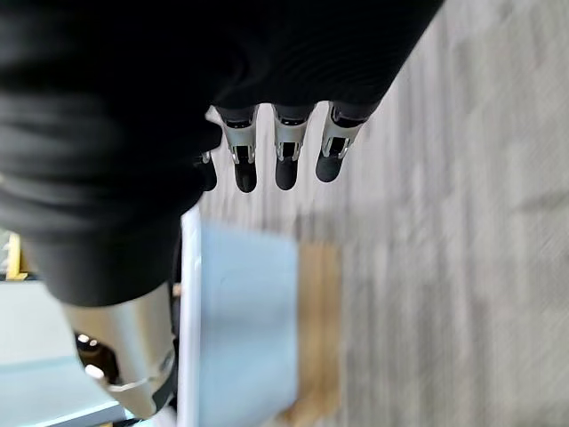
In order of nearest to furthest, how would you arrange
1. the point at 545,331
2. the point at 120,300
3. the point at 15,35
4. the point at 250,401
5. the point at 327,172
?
1. the point at 15,35
2. the point at 120,300
3. the point at 327,172
4. the point at 545,331
5. the point at 250,401

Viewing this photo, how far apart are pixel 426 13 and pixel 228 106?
0.177 feet

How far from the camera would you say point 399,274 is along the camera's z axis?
0.583 m

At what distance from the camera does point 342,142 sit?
0.141 metres

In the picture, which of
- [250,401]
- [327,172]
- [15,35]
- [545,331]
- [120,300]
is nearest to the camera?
[15,35]

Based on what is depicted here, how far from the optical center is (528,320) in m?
0.429

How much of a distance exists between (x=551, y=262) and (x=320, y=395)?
0.511 metres

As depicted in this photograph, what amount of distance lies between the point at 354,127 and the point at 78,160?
0.370 ft

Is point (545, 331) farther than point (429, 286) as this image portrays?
No

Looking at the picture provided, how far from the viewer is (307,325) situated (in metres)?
0.620

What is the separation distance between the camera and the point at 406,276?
0.573 meters

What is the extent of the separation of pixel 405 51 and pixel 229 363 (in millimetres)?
512

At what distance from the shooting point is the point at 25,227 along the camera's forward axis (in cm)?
5.2

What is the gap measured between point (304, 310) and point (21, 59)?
2.038 ft

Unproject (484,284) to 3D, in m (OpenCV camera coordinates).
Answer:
(0.359, 0.096, 0.472)

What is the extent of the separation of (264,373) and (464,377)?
0.359m

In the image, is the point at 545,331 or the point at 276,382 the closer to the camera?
the point at 545,331

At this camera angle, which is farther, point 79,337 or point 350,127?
point 350,127

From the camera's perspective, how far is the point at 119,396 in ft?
0.262

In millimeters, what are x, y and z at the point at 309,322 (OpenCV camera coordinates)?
(87, 213, 627)

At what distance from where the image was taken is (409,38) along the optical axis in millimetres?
63

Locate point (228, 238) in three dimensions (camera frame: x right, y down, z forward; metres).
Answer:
(-0.073, 0.020, 0.477)

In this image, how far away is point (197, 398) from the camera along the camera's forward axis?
448mm
